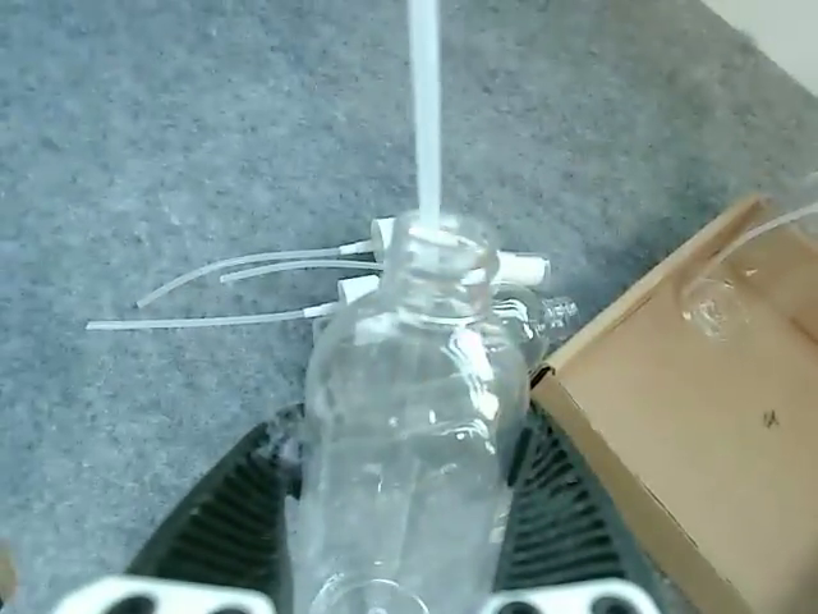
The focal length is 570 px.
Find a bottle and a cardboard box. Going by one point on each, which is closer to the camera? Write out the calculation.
Bottle: pixel (418, 377), depth ≈ 11.3 cm
Cardboard box: pixel (694, 425), depth ≈ 26.4 cm
Compare the depths: 11.3 < 26.4
Answer: bottle
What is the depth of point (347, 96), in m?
0.32
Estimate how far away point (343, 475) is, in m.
0.12
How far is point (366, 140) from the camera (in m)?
0.31
